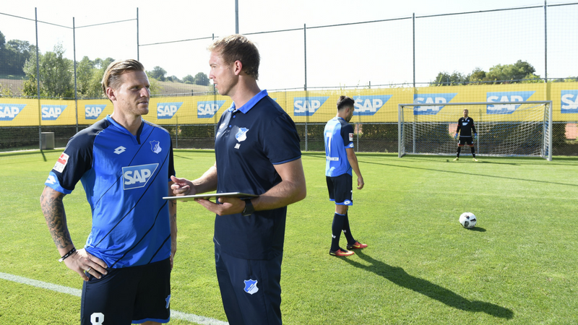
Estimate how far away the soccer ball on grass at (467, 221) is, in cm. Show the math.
Edges: (459, 220), (476, 220)
True span ≈ 28.1 cm
Apparent span = 476 - 459 = 17 px
Focal length ≈ 390 px
Depth = focal length × true span / apparent span = 390 × 28.1 / 17 = 644.6 cm
